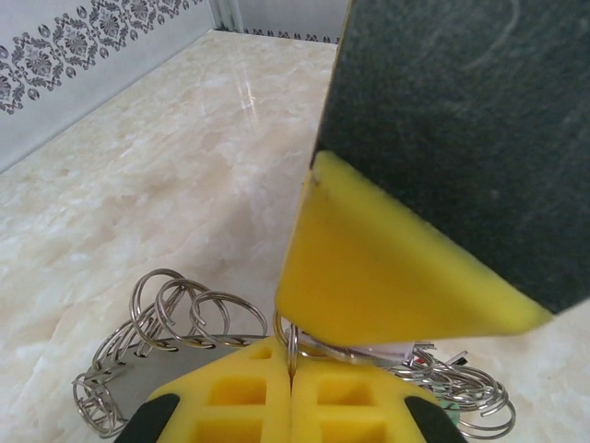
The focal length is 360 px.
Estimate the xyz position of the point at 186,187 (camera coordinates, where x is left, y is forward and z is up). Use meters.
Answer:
(0.104, 0.368, 0.037)

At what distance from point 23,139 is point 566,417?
618 mm

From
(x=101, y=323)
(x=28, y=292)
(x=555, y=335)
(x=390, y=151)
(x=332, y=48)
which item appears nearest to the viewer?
(x=390, y=151)

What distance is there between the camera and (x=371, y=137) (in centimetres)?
4.1

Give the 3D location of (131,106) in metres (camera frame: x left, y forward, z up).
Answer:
(0.218, 0.500, 0.163)

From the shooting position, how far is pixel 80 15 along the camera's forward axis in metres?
0.496

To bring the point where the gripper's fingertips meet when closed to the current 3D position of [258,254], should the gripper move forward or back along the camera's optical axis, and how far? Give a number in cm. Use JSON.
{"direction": "forward", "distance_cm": 20.5}

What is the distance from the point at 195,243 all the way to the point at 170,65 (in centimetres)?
38.4

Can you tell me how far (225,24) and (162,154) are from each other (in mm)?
403

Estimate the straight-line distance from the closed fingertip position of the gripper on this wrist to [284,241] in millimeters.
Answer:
211

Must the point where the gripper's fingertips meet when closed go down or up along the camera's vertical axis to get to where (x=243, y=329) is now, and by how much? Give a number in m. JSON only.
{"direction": "down", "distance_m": 0.040}

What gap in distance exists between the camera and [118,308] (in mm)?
285

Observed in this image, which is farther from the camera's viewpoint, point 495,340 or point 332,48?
point 332,48

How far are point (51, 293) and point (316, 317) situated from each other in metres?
0.319

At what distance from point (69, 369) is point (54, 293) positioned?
0.078m

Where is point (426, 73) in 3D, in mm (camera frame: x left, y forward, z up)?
(-15, 38, 16)

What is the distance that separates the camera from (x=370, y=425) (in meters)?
0.060

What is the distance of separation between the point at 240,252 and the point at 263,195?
0.219ft

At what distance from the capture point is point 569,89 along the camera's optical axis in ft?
0.119

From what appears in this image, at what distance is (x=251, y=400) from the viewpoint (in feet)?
0.240

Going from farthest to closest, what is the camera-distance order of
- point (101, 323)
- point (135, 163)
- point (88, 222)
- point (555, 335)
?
point (135, 163)
point (88, 222)
point (101, 323)
point (555, 335)

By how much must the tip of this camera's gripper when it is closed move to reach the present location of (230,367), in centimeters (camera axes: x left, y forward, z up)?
(1.3, -1.9, 0.5)

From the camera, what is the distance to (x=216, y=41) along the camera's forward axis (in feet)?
1.980

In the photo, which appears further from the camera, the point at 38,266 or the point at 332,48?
the point at 332,48

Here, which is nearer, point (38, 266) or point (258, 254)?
point (258, 254)

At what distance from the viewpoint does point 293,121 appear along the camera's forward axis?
1.360 feet

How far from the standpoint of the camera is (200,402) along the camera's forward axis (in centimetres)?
6.3
